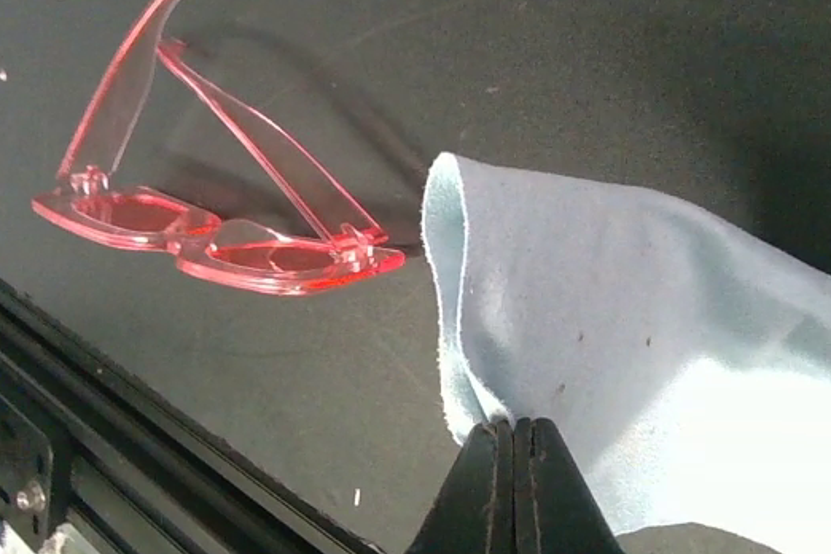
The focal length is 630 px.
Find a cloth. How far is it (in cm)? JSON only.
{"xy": [726, 389], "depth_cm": 12.7}
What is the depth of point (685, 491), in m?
0.136
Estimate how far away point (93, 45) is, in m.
0.278
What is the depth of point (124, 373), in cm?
28.8
